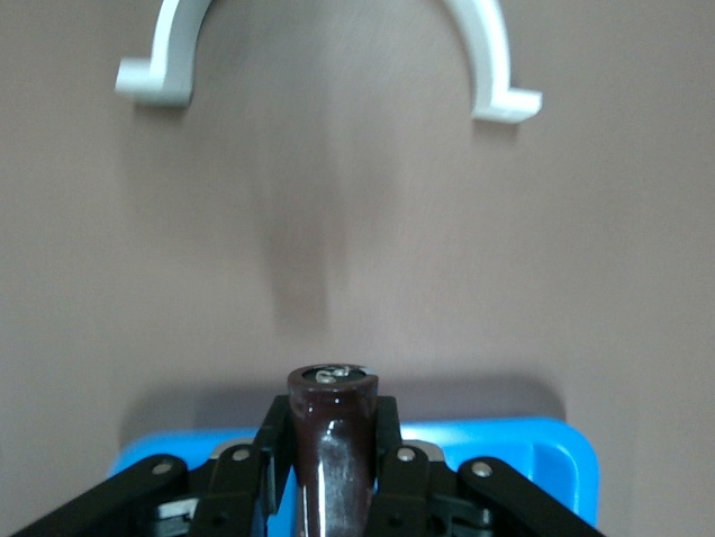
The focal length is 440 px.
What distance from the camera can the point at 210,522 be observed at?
0.085 meters

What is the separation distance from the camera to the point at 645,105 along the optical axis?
234mm

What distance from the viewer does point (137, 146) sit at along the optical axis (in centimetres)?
22.6

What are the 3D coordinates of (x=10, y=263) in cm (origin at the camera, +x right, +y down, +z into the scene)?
(-18.5, -0.2, 23.2)

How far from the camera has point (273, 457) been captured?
12.5cm

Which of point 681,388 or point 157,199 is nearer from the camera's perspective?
point 157,199

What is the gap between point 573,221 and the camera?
0.793ft

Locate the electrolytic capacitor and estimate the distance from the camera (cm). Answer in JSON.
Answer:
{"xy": [332, 447], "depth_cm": 13.1}

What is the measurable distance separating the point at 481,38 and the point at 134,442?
0.943 ft

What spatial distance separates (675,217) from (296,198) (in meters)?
0.213

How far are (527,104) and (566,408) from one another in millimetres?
176

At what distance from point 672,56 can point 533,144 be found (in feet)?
0.284

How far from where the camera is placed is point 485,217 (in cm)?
23.9

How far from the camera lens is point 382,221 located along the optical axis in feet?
0.778

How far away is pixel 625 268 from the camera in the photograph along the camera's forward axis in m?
0.247

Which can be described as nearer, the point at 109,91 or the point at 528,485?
the point at 528,485

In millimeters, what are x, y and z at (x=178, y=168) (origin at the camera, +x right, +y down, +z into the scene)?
(-94, -52, 228)

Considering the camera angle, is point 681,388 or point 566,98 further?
point 681,388
